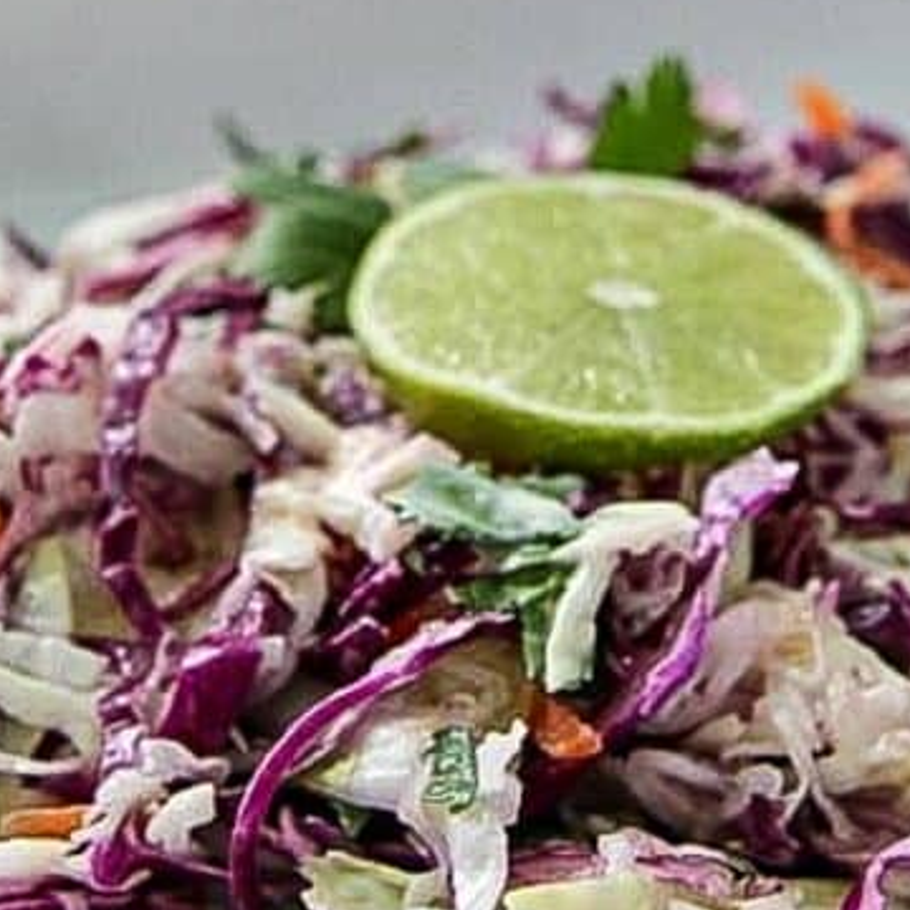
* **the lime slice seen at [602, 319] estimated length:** 5.0 centimeters
